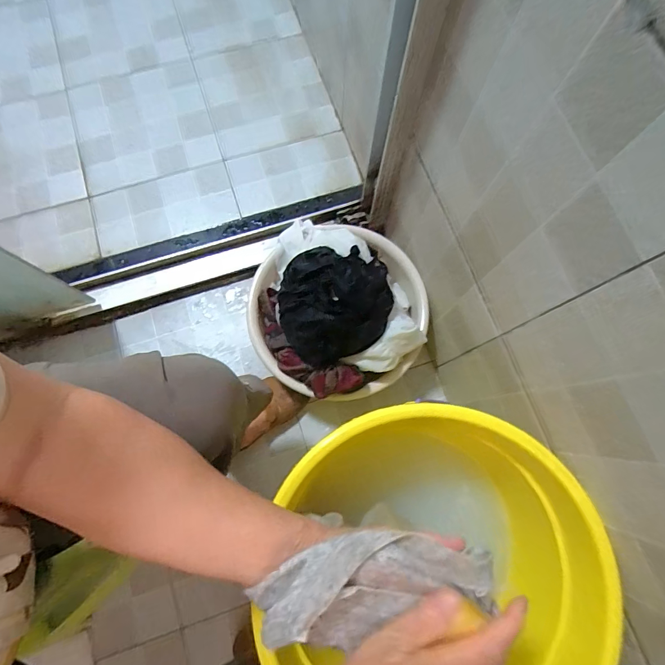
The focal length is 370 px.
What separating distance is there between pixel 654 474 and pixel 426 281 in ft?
1.393

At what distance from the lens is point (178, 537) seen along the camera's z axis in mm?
253

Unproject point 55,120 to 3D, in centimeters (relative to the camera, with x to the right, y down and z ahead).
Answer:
(-58.7, -45.0, 78.9)

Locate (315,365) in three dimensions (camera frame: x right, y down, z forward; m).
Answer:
(-0.026, 0.053, 0.595)

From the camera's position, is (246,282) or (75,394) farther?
(246,282)

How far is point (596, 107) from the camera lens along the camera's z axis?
26.6 cm

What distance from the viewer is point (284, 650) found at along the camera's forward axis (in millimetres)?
382

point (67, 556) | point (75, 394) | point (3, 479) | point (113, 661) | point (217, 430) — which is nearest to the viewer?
point (3, 479)

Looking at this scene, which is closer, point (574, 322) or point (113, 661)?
point (574, 322)

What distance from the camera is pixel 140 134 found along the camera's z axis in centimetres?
86.8

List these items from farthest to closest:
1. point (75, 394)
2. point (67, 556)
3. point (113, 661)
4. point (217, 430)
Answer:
point (113, 661) → point (67, 556) → point (217, 430) → point (75, 394)

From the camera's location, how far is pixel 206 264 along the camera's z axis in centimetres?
77.1

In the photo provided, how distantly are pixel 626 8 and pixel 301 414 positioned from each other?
66.6 cm

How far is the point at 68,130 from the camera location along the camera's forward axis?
2.578ft

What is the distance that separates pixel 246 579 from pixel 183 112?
38.24 inches

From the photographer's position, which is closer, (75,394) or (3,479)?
(3,479)

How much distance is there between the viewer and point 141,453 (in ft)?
0.838

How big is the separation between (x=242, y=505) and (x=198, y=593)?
55.1 cm

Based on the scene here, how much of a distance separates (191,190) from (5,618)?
0.783m

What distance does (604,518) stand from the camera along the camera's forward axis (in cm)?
38.8

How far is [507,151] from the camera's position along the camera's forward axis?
1.236 feet

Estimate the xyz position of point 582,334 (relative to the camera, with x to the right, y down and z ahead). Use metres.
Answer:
(0.235, 0.002, 0.351)

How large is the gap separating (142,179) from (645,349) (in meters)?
0.927
